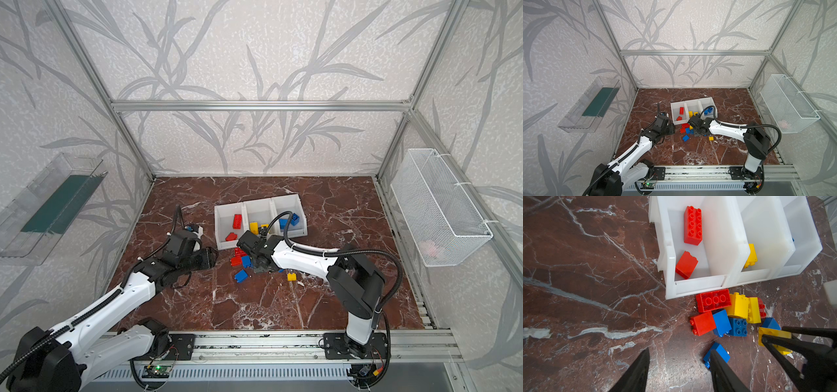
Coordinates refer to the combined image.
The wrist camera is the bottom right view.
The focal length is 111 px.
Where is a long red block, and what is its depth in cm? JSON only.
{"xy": [692, 224], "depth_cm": 21.4}
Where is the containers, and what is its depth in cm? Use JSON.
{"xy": [723, 238], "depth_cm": 18.9}
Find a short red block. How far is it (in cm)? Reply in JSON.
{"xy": [686, 264], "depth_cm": 20.2}
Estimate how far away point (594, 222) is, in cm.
18.1
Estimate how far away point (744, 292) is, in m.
0.261
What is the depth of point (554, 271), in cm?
15.4
